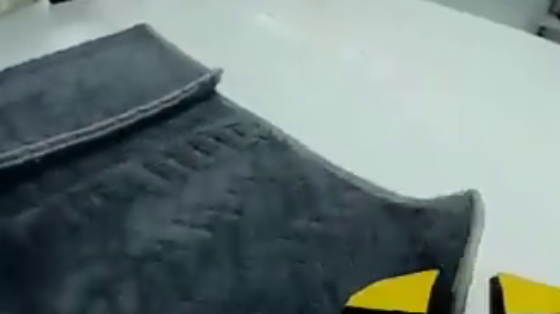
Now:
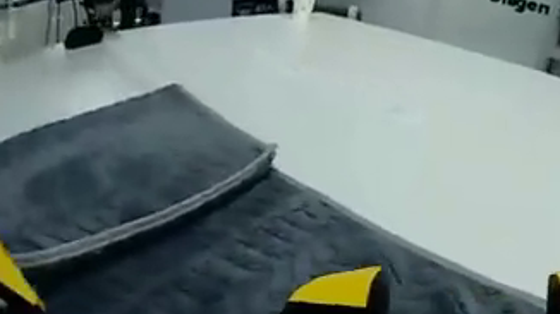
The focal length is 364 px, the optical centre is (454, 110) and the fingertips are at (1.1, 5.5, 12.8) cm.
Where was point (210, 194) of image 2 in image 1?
[148, 110]
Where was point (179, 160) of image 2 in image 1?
[131, 86]
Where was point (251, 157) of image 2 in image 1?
[195, 78]
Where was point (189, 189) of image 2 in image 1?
[131, 106]
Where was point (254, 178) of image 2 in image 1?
[193, 98]
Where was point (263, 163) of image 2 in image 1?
[205, 84]
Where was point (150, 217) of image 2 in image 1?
[88, 128]
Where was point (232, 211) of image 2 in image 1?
[167, 128]
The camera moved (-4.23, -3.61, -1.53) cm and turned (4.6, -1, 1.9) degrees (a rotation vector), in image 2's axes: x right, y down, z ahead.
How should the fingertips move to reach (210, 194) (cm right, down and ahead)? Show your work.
Same point in image 1: (148, 110)
Lens distortion: too large to triangulate
Depth by eye: about 20.4 cm
Right of the camera: about -16.8 cm
Down from the camera: about 5.8 cm
From the fingertips = (right, down, depth) - fingertips = (-16.8, 5.8, 20.4) - (1.1, 5.5, 12.8) = (-17.9, 0.3, 7.6) cm
Is that point where the fingertips would close? no
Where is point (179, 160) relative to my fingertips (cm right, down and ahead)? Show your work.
Same point in image 1: (131, 86)
Lens distortion: too large to triangulate
Depth by eye: about 23.9 cm
Right of the camera: about -23.1 cm
Down from the camera: about 4.2 cm
From the fingertips = (right, down, depth) - fingertips = (-23.1, 4.2, 23.9) - (1.1, 5.5, 12.8) = (-24.2, -1.3, 11.1) cm
Is that point where the fingertips would close? no
